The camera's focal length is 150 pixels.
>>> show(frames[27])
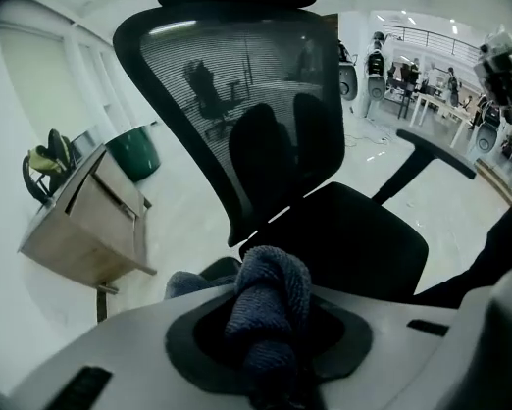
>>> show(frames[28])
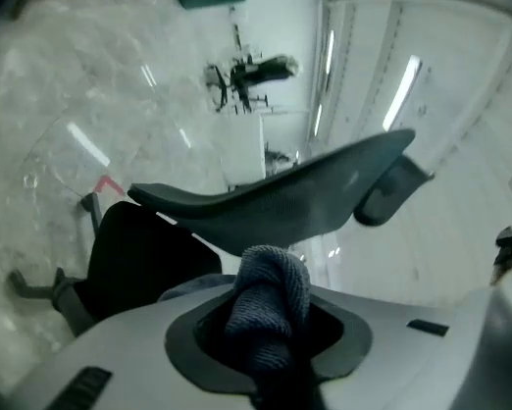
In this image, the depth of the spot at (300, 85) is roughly 4220 mm.
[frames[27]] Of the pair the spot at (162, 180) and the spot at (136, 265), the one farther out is the spot at (162, 180).
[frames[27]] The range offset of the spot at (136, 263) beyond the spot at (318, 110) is 437 mm.
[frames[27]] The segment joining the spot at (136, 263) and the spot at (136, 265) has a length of 21 mm.
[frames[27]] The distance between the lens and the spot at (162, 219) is 1235 mm.
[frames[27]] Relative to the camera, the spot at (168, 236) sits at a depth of 1090 mm.
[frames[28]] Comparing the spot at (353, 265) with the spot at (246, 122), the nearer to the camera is the spot at (246, 122).
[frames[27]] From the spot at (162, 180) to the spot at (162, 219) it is 713 mm.
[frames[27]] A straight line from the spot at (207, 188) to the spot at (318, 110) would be 1242 mm long.
